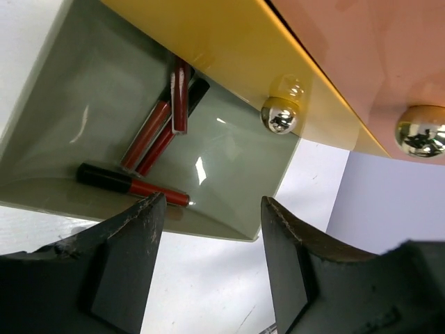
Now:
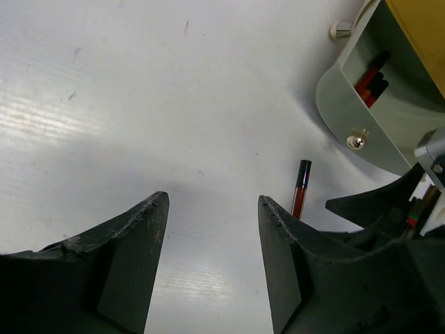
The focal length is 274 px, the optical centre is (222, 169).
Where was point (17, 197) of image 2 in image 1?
out of view
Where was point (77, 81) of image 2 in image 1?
out of view
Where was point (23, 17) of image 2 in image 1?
out of view
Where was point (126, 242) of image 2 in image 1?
on the gripper
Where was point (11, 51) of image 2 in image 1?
out of view
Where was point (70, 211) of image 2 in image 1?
out of view
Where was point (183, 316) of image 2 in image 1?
out of view
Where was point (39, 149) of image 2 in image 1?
out of view
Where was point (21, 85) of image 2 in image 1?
out of view
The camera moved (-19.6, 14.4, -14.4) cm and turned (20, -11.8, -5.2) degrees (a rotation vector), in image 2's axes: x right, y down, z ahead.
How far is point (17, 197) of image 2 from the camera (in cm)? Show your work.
In image 1: out of view, so can't triangulate
Estimated depth ≈ 22.2 cm
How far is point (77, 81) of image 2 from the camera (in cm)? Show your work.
In image 1: out of view, so can't triangulate
Estimated depth ≈ 23.7 cm
